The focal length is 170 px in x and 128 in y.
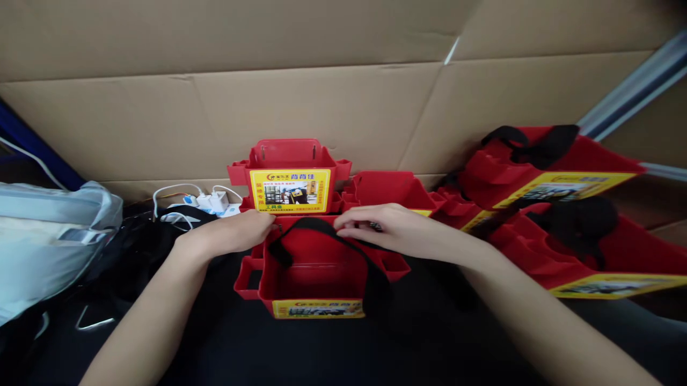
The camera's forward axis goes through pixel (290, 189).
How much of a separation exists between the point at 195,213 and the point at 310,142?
37.1cm

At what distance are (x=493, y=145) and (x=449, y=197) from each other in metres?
0.151

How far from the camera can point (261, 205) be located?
29.9cm

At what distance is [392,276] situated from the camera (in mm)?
219

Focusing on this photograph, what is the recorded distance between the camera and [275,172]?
268mm

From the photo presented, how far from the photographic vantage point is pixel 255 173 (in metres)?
0.267

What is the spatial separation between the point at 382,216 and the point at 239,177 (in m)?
0.215

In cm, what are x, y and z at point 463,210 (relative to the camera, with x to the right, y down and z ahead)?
(35.2, 5.8, 35.0)

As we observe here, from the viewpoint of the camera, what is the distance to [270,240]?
0.246 meters

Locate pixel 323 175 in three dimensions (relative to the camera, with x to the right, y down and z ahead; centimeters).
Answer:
(5.1, -2.8, 27.3)

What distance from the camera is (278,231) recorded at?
255mm

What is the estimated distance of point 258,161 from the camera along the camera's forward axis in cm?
35.7

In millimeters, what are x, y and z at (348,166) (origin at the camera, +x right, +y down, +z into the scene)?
(102, -52, 304)

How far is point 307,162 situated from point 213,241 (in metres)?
0.270

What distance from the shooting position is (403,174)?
403mm

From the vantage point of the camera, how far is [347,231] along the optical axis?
0.203 m

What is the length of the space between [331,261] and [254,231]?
0.645ft
